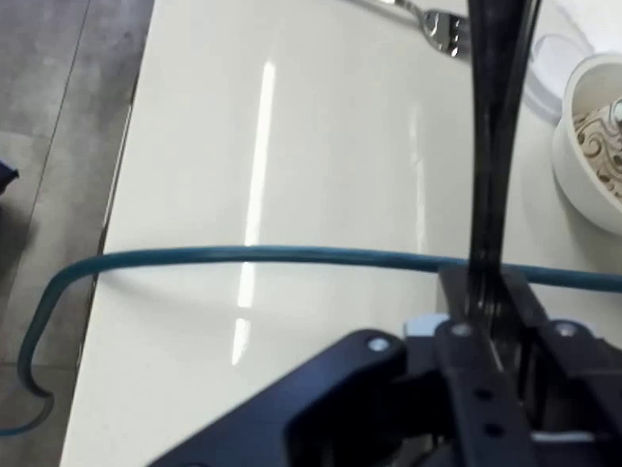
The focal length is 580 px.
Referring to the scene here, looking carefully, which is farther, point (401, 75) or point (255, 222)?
point (401, 75)

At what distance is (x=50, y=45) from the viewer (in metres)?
1.386

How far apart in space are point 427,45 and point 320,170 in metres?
0.154

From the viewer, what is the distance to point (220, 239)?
0.340 meters

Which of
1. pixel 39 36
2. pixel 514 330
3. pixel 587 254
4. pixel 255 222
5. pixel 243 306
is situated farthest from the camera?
pixel 39 36

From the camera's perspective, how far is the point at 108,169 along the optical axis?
4.266 ft

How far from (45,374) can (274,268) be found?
2.928 ft

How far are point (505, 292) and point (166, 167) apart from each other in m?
0.249

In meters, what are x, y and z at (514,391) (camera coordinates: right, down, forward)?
(0.035, 0.027, 0.095)

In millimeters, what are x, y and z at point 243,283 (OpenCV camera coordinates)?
(-38, 28, 332)

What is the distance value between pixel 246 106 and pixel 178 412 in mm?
194

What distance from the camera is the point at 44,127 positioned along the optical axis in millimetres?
1300

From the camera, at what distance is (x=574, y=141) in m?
0.376

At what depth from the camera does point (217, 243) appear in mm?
339

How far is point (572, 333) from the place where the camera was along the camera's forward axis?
12.1 cm

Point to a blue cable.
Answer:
[305, 256]

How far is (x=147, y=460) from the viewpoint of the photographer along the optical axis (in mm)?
283
